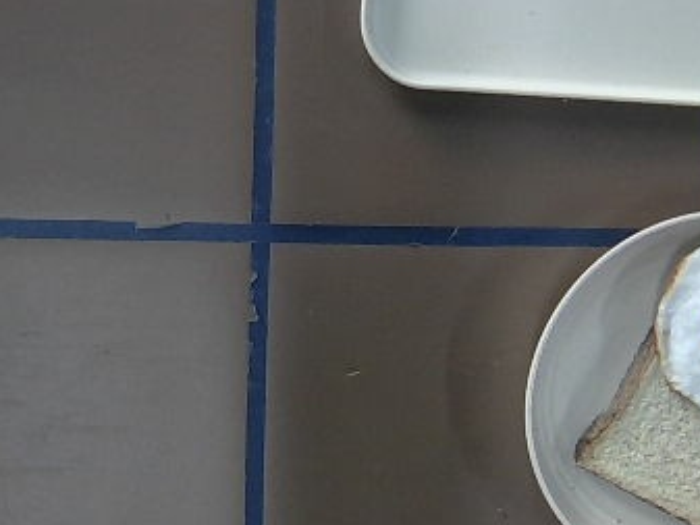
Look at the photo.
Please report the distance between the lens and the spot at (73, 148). 0.477 metres
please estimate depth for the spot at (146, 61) 0.477 metres
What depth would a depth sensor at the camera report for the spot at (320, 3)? 0.484 metres
